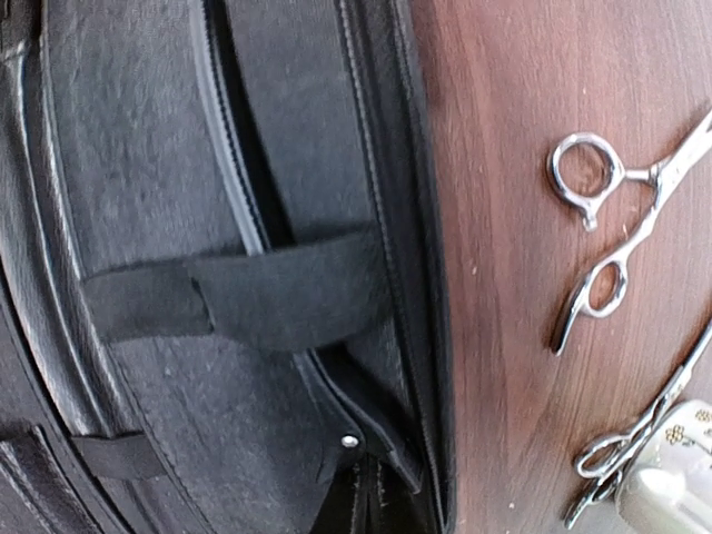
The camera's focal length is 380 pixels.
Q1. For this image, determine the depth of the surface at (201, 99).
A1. 8.5 centimetres

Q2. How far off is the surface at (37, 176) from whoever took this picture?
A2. 7.6 centimetres

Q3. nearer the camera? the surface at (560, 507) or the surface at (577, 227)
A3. The surface at (577, 227)

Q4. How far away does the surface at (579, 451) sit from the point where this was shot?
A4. 14.1 centimetres

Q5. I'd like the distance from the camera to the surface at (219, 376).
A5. 9.4 centimetres

